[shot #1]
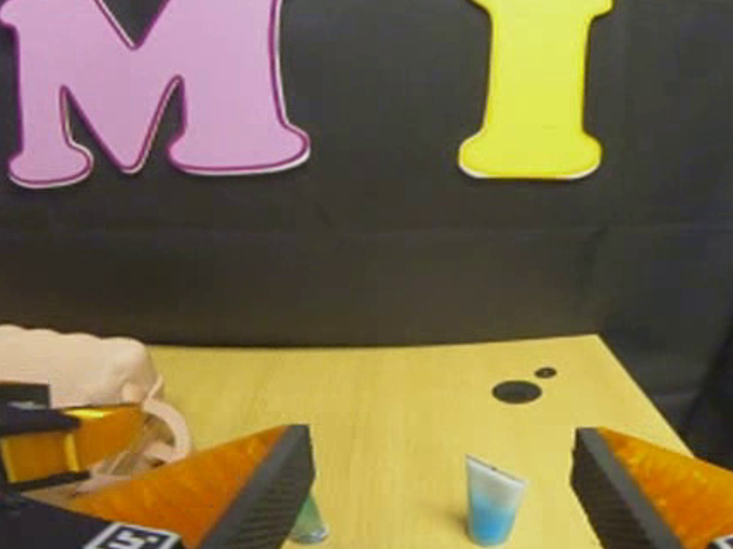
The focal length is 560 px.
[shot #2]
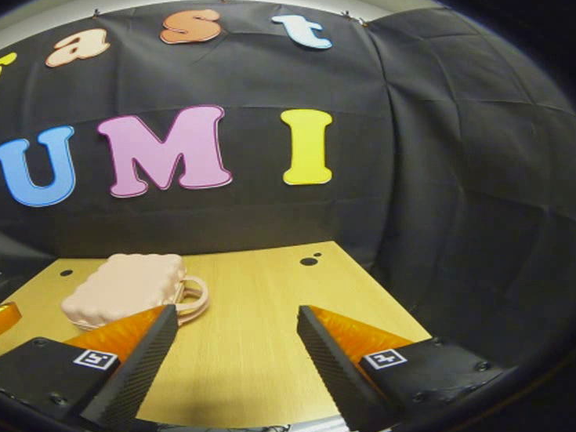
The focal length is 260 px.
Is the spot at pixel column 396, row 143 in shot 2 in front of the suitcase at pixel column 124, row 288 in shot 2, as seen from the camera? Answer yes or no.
No
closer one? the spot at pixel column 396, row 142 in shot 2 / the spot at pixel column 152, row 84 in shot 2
The spot at pixel column 152, row 84 in shot 2
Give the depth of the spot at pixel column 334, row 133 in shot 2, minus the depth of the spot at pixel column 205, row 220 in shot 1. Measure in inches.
7.1 inches
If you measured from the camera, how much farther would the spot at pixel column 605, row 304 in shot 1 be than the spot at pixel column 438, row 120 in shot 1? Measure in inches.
4.5 inches
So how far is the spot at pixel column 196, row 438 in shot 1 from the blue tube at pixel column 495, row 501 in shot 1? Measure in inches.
13.4 inches
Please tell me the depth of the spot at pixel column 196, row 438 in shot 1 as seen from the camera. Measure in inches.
21.3 inches
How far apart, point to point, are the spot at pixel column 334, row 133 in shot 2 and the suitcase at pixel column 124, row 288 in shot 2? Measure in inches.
30.6 inches
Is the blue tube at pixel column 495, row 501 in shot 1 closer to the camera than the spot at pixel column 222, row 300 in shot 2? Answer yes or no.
Yes
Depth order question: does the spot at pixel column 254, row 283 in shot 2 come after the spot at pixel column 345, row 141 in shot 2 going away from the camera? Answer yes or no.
No
